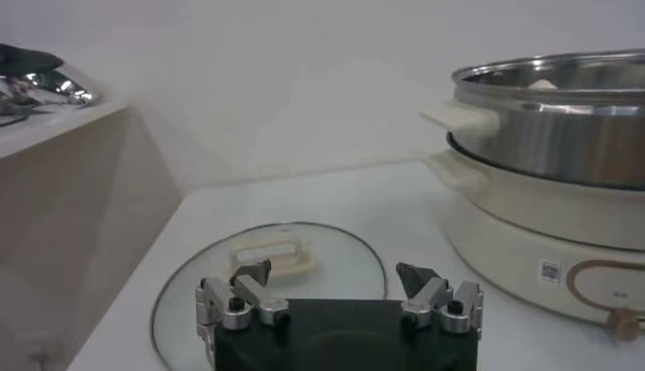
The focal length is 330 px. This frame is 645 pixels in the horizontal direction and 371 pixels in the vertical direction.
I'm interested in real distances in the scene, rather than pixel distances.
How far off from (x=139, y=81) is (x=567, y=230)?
0.70 meters

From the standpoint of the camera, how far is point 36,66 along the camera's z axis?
1.781 feet

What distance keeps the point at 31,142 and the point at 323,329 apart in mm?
471

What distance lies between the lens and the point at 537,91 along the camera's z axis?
26.4cm

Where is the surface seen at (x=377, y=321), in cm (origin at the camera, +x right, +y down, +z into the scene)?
(2.4, 5.9, 14.6)

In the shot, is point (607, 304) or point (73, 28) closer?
point (607, 304)

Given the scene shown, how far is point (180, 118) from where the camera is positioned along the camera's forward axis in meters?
0.66

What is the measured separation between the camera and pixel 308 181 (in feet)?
2.25

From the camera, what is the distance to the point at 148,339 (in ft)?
1.16

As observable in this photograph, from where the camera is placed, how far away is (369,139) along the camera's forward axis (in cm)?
70.3

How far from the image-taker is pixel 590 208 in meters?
0.27

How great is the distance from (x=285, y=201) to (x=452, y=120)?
0.37 metres

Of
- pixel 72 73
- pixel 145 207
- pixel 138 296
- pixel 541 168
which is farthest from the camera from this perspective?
pixel 145 207

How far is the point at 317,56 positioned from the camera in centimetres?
62.8

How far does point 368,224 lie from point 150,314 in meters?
0.32

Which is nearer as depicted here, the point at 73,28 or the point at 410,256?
the point at 410,256

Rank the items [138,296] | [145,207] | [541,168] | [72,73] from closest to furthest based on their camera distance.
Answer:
[541,168] → [138,296] → [72,73] → [145,207]

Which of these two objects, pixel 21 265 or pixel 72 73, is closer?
pixel 72 73

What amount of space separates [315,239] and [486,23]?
0.51 m

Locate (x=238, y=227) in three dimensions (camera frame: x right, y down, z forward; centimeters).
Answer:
(-14.2, 6.7, 55.1)

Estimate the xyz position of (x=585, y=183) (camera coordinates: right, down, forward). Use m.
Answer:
(0.207, -0.002, 0.260)

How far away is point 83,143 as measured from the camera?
666 millimetres

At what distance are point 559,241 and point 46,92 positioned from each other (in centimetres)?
75.1
